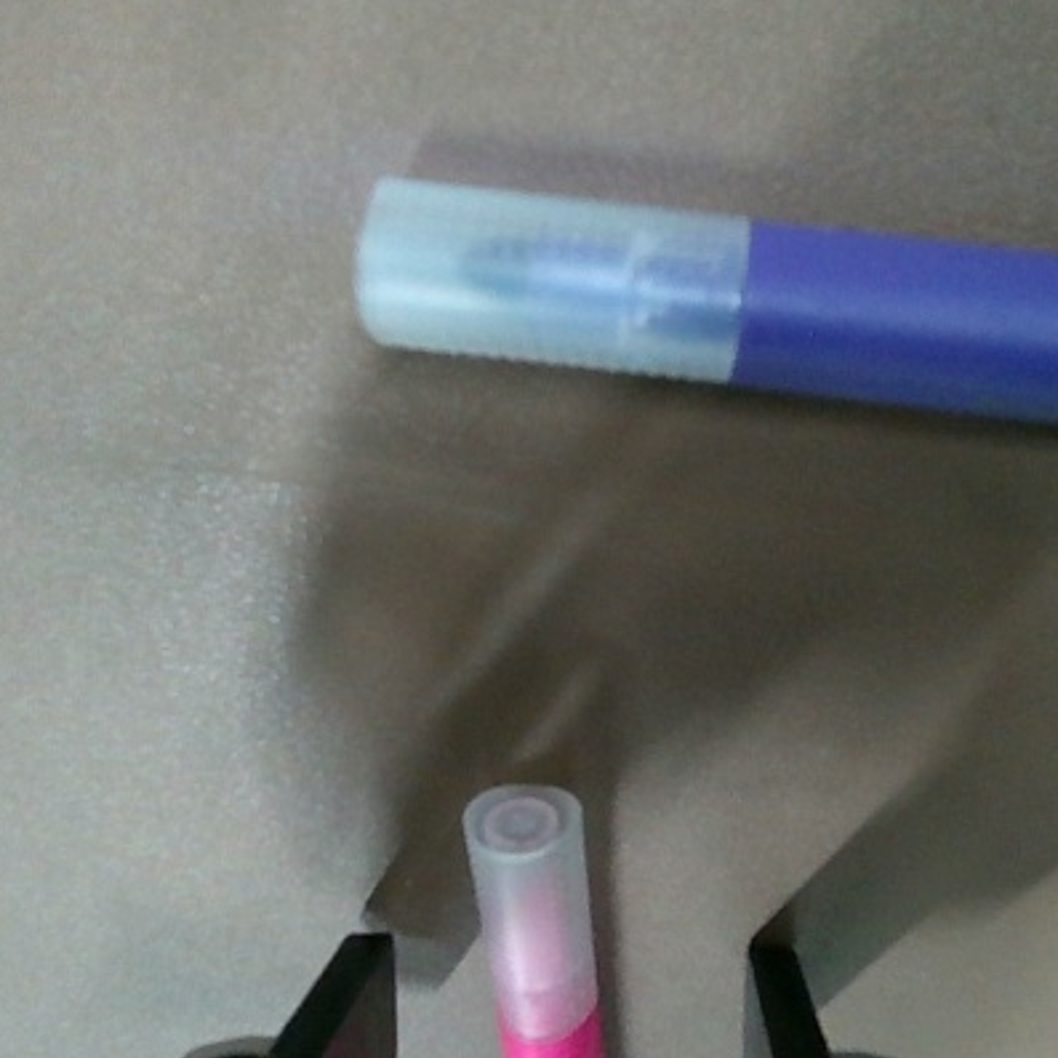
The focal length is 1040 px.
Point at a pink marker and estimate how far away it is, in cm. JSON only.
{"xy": [523, 830], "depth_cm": 13.6}
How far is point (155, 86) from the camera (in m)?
0.100
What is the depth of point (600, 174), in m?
0.101
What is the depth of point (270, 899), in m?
0.157
